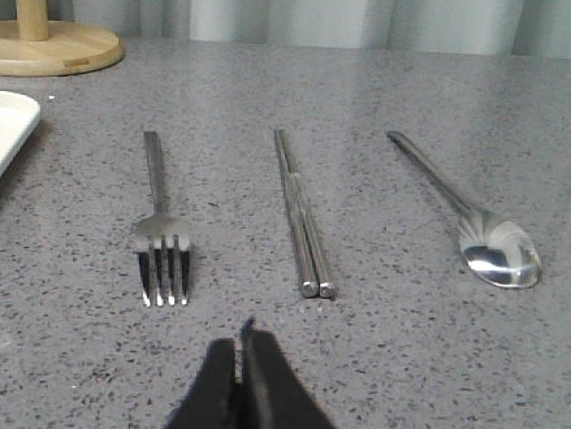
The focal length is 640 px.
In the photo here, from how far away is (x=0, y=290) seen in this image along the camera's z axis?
0.25m

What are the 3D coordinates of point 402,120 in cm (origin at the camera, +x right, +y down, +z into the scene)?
(8.4, -6.9, 47.5)

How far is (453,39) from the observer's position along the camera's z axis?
2.168 feet

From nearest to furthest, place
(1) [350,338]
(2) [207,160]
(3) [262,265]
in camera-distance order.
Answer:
(1) [350,338]
(3) [262,265]
(2) [207,160]

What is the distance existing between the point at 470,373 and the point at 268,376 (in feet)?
0.53

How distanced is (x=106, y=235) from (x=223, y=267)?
5.9 centimetres

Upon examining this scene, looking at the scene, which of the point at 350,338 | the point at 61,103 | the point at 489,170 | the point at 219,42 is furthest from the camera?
the point at 219,42

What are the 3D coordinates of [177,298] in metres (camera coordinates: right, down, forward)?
(-0.044, 0.034, 0.258)

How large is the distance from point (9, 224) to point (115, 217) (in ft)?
0.16

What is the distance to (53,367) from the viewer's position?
0.22m

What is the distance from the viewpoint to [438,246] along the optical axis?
0.32 m

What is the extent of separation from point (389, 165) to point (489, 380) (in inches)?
7.22

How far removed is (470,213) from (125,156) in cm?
19.4

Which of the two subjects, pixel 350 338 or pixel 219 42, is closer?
pixel 350 338

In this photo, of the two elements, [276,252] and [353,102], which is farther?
[353,102]

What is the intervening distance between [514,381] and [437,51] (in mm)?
488

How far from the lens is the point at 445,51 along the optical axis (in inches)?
26.21

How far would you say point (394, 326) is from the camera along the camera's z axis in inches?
10.18

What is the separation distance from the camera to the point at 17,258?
0.886 feet

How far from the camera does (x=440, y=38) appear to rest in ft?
2.17

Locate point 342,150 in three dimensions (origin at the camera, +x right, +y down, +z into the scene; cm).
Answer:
(3.6, -4.1, 41.4)

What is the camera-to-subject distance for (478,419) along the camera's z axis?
0.22 meters

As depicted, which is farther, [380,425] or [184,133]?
[184,133]
